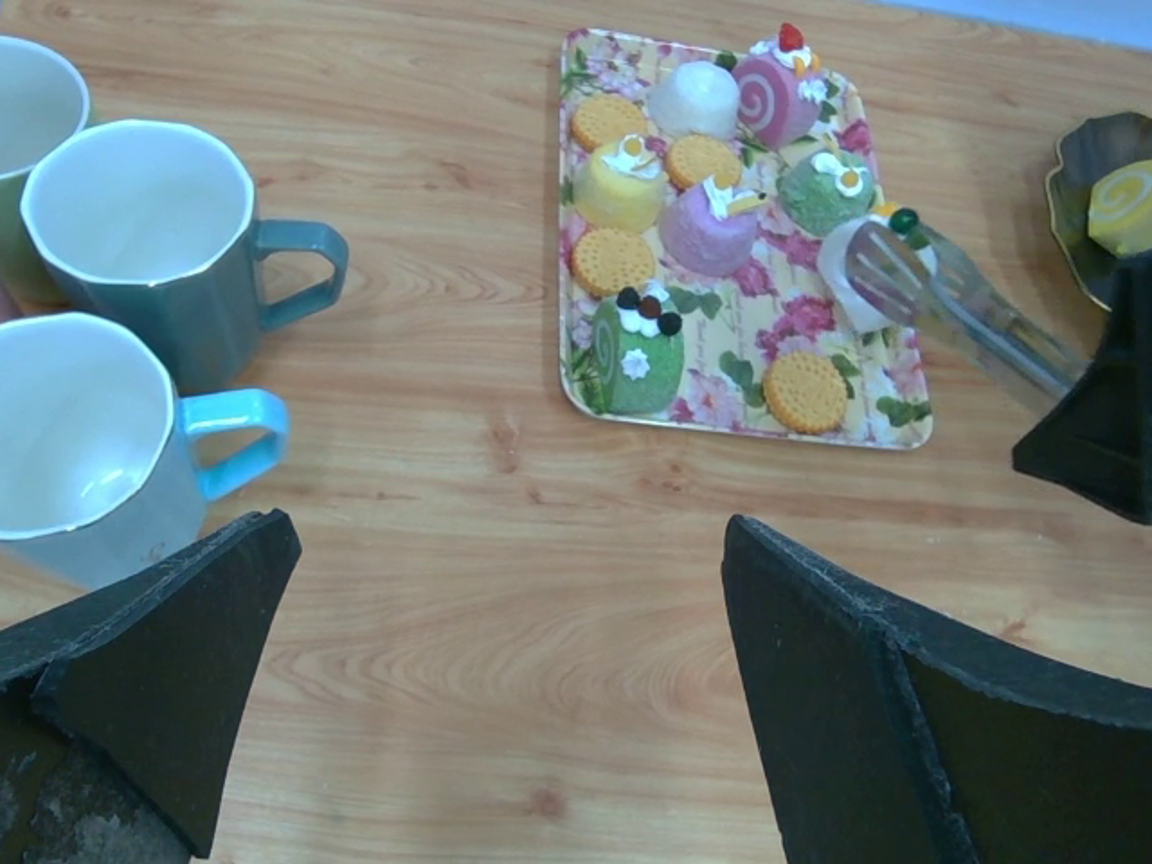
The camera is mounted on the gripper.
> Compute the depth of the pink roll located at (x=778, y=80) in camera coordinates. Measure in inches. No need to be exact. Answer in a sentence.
The estimated depth of the pink roll located at (x=778, y=80) from the camera is 19 inches.
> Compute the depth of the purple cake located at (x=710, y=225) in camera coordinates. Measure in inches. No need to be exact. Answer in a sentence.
The estimated depth of the purple cake located at (x=710, y=225) from the camera is 17 inches.
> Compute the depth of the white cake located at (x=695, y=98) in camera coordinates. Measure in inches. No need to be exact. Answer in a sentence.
The estimated depth of the white cake located at (x=695, y=98) from the camera is 19 inches.
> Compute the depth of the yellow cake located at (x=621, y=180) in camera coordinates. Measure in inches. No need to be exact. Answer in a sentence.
The estimated depth of the yellow cake located at (x=621, y=180) from the camera is 18 inches.
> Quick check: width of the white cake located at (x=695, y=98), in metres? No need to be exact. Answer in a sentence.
For the white cake located at (x=695, y=98), the width is 0.06 metres.
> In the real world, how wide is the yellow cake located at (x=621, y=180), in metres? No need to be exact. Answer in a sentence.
The real-world width of the yellow cake located at (x=621, y=180) is close to 0.05 metres.
